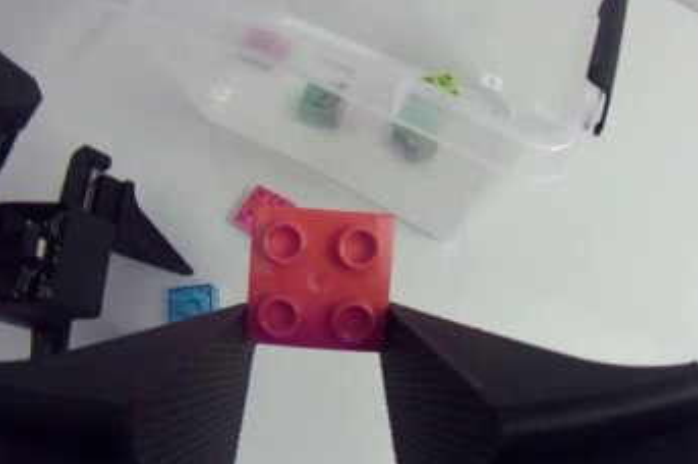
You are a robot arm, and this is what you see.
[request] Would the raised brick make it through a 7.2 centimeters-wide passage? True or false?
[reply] true
